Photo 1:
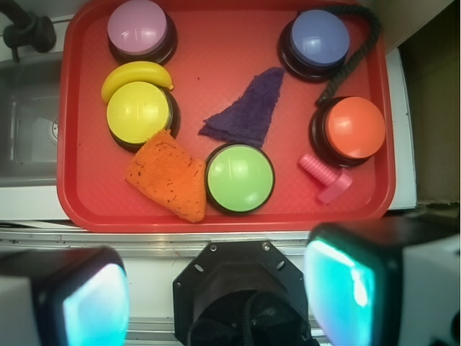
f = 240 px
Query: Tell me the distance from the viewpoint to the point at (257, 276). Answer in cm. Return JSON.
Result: {"result_cm": 23.1}
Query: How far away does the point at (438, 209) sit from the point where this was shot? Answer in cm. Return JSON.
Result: {"result_cm": 27.7}
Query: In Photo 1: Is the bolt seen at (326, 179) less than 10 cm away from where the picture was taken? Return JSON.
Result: {"result": false}
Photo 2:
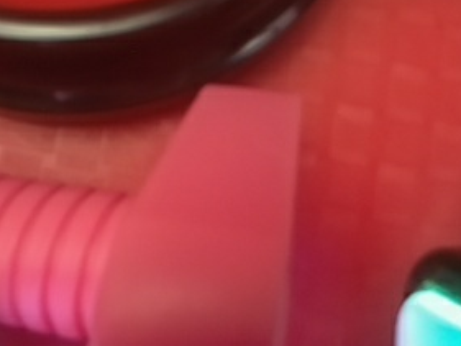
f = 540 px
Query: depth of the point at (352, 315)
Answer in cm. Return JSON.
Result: {"result_cm": 8.4}
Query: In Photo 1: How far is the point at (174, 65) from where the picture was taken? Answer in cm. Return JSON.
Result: {"result_cm": 29.4}
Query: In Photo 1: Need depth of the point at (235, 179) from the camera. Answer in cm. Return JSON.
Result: {"result_cm": 25.8}
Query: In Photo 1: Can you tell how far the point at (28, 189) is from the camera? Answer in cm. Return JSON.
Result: {"result_cm": 28.6}
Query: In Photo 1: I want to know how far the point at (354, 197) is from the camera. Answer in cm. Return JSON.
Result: {"result_cm": 29.2}
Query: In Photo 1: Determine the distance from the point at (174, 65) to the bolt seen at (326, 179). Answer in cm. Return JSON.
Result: {"result_cm": 22.9}
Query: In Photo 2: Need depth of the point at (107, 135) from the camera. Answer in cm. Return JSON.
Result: {"result_cm": 8.2}
